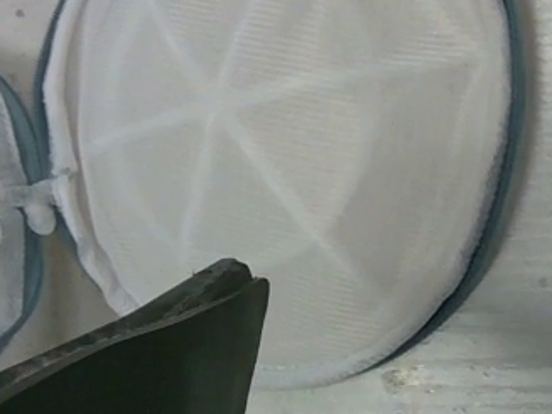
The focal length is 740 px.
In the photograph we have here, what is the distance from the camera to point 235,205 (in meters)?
0.23

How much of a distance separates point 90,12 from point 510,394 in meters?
0.18

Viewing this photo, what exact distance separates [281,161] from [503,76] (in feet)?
0.23

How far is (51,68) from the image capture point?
273mm

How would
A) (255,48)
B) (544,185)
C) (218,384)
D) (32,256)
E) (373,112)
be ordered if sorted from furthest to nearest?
1. (32,256)
2. (255,48)
3. (373,112)
4. (544,185)
5. (218,384)

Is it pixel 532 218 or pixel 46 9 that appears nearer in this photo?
pixel 532 218

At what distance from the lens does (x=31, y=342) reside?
0.29m

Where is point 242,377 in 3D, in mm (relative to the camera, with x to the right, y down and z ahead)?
(-6, 32, 143)

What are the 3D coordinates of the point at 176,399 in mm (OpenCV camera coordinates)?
(-13, 27, 107)

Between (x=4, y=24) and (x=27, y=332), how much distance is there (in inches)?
4.39

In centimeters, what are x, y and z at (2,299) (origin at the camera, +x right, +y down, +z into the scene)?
(-8.3, 2.9, 25.1)

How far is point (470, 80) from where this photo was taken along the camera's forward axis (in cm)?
18.2

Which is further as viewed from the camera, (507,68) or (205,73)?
(205,73)

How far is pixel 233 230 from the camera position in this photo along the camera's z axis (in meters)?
0.23

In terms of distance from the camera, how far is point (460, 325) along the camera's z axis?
0.19 meters

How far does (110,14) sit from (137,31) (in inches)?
0.54

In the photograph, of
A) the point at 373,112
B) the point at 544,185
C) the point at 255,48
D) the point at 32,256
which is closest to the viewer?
the point at 544,185

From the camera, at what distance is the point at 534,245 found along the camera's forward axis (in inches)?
6.87

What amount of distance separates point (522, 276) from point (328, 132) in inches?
2.68

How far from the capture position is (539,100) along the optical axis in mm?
172

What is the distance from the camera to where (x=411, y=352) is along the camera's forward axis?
19.7cm

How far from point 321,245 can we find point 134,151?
0.08 meters

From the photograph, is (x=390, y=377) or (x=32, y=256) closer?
(x=390, y=377)
